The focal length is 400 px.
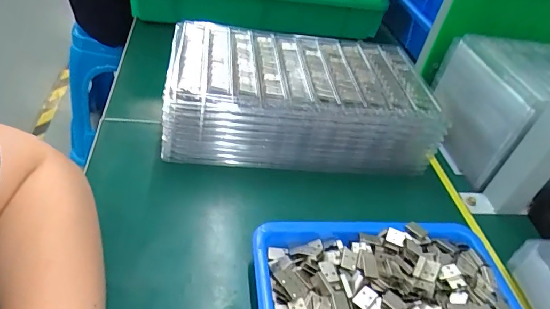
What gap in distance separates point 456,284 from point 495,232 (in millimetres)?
157

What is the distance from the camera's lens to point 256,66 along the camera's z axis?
1.475 feet

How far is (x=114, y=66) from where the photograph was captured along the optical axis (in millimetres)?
1217

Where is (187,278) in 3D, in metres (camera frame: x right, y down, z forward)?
(-0.071, 0.101, 0.325)

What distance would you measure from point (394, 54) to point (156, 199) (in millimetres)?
342

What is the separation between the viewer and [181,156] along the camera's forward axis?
41.9 cm

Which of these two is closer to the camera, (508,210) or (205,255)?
(205,255)

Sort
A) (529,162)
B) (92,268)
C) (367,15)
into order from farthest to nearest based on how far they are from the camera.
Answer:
(367,15)
(529,162)
(92,268)

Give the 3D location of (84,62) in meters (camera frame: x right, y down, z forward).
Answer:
(-0.595, -0.287, 1.246)

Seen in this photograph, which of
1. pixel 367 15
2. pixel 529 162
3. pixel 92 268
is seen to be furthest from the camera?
pixel 367 15

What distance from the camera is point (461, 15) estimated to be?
54.6cm

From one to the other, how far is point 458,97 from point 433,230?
10.46 inches

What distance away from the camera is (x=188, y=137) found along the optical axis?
40.5cm

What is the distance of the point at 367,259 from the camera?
0.33 meters

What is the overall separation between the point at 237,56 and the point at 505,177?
323 millimetres

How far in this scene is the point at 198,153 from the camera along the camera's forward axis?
41.7 centimetres

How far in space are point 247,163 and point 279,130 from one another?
54 millimetres

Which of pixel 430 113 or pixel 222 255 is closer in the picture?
pixel 222 255

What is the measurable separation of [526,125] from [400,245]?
0.19 meters

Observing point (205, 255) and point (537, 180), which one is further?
point (537, 180)

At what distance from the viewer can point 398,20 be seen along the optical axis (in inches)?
26.21

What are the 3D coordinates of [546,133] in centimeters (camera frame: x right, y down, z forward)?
(26.1, -2.0, 38.4)

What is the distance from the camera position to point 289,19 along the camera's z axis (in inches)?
27.25
